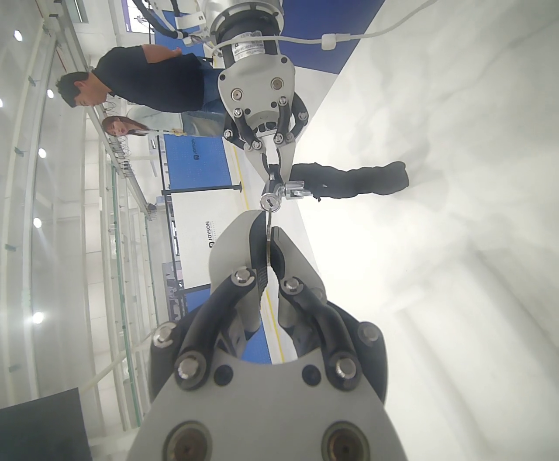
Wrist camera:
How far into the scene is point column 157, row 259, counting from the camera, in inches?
Approximately 212.2 in
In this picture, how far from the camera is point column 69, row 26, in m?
Approximately 3.912 m
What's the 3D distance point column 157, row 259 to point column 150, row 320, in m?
Approximately 1.502 m
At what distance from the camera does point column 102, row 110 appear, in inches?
Approximately 230.8 in
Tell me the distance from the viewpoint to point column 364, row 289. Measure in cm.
Approximately 43.5 cm
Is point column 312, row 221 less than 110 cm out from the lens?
Yes
